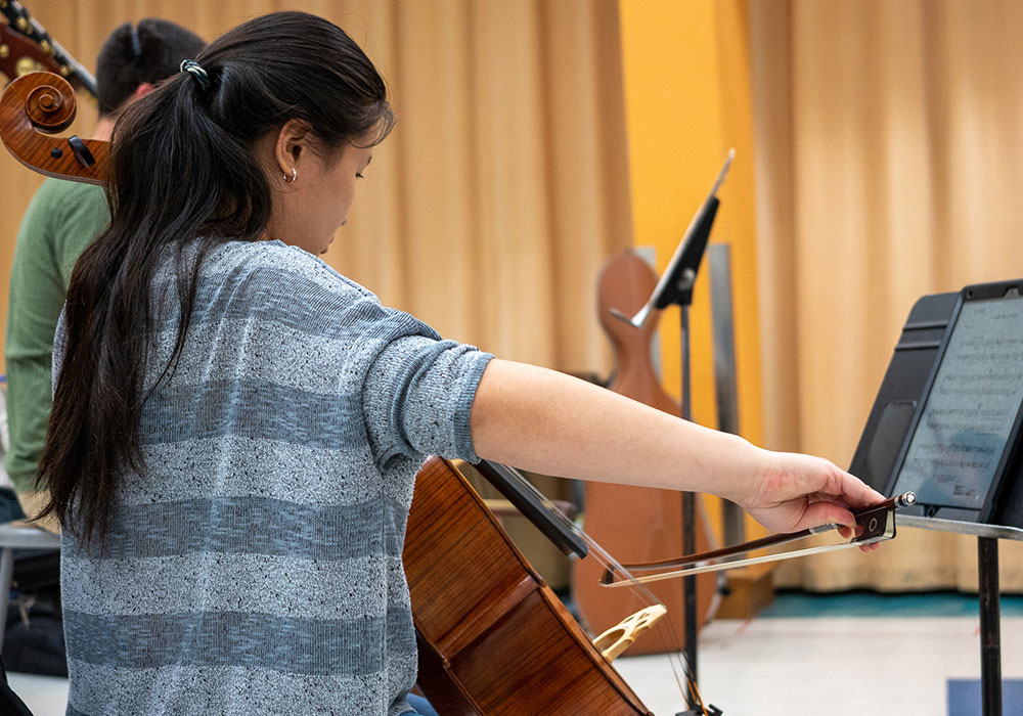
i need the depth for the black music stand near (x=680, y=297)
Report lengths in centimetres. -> 321.0 cm.
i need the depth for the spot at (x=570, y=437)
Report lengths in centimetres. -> 141.1 cm.
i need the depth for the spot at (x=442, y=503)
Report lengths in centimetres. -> 202.7 cm.
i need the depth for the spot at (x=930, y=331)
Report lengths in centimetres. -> 226.2 cm.
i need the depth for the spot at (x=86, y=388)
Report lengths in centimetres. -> 156.4 cm.
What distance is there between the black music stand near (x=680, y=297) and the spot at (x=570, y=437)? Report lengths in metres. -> Somewhere around 1.833 m.
